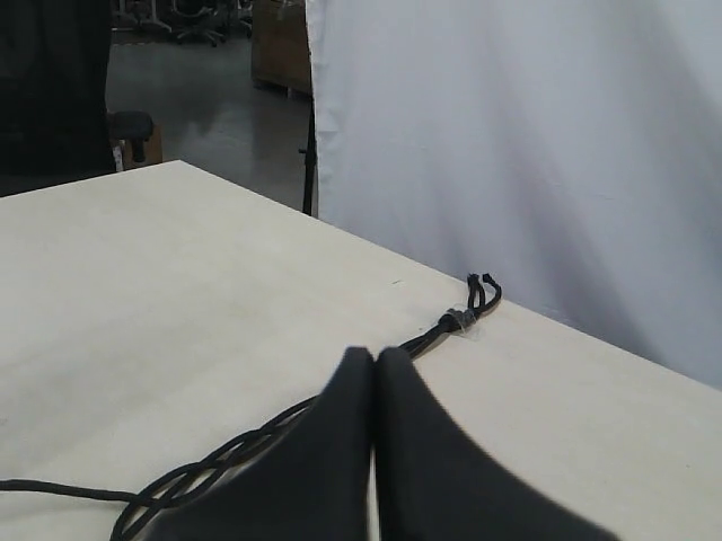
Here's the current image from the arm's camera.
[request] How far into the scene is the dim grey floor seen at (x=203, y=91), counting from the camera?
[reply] I'd estimate 457.1 cm.
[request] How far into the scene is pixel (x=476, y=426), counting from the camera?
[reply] I'd estimate 53.3 cm.
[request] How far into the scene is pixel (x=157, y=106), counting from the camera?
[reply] I'd estimate 409.3 cm.
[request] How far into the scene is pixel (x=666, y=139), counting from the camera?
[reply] I'd estimate 84.9 cm.
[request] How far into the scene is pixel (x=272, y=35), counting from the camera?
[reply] I'd estimate 429.8 cm.
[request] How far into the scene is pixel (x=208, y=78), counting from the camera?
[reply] I'd estimate 500.4 cm.
